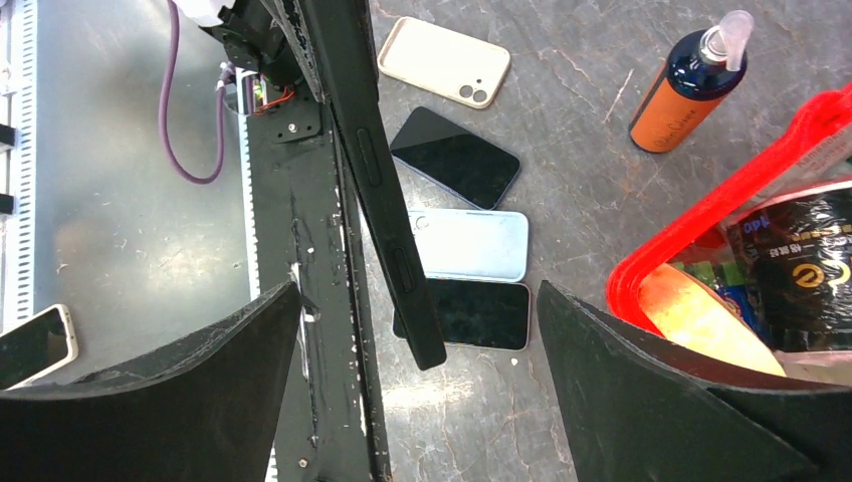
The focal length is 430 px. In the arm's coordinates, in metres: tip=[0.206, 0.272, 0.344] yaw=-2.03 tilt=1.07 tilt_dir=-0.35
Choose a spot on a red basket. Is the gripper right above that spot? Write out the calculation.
Red basket: pixel (824, 115)
Going straight down, the gripper lands at: (418, 293)
Gap right in the picture ~ 0.187 m
Gap up in the picture ~ 0.087 m
Picture right, in the arm's axes = (cos(yaw), sin(yaw)) = (cos(-2.03), sin(-2.03)) = (-0.443, -0.896)
Picture up, in the arm's axes = (-sin(yaw), cos(yaw)) = (0.896, -0.443)
Move = gap right * picture right + gap up * picture up = 0.187 * (-0.443, -0.896) + 0.087 * (0.896, -0.443) = (-0.005, -0.206) m
Goal = tip + move = (0.206, 0.272) + (-0.005, -0.206) = (0.201, 0.066) m
Distance to move = sqrt((-0.005)**2 + (-0.206)**2) = 0.206 m
Lined up (within 0.02 m)? 0.206 >= 0.02, so no
